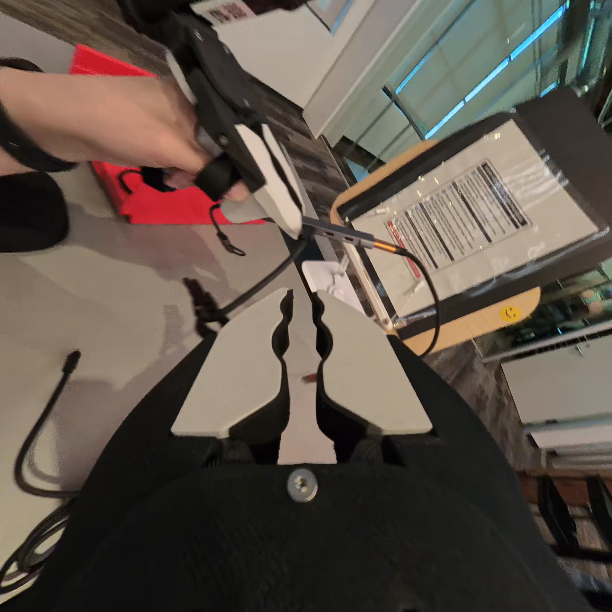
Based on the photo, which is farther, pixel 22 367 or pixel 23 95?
pixel 22 367

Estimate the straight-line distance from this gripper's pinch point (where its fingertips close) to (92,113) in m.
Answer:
0.181

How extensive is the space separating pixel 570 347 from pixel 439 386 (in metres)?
4.884

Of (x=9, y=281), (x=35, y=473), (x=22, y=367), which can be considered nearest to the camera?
(x=35, y=473)

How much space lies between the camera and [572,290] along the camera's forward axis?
4.149m

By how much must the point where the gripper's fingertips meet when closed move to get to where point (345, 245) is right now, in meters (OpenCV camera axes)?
(0.075, -0.106, 0.336)

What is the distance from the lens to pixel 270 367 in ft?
0.269

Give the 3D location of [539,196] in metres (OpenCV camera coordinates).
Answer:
(0.344, -0.161, 0.378)

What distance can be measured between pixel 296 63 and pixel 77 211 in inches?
133.96

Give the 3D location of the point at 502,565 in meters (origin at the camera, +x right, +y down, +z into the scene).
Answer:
(0.031, 0.041, 0.041)

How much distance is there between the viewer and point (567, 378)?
327.6 cm

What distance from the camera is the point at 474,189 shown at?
41.5 cm

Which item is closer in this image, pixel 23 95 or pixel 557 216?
pixel 23 95

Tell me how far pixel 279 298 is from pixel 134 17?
207mm

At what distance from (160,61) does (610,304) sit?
5.747 meters

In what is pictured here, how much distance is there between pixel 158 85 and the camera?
177 millimetres

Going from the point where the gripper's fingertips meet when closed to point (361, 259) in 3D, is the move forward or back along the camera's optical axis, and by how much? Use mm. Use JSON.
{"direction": "forward", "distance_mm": 340}

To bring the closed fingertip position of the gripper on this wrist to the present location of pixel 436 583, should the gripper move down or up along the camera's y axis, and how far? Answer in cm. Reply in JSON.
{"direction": "down", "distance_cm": 4.9}

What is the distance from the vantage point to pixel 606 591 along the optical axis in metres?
1.499

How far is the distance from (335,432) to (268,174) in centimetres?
18.4

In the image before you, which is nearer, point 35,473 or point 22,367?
point 35,473

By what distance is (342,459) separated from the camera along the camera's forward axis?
40.7cm

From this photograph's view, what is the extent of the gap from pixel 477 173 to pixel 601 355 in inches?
173.95

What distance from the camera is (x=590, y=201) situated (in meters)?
0.363

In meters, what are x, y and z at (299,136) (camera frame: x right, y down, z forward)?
(-0.070, -1.891, 2.872)

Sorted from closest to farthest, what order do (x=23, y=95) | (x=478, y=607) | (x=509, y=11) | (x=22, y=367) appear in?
(x=478, y=607), (x=23, y=95), (x=22, y=367), (x=509, y=11)

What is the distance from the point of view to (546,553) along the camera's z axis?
0.045 m
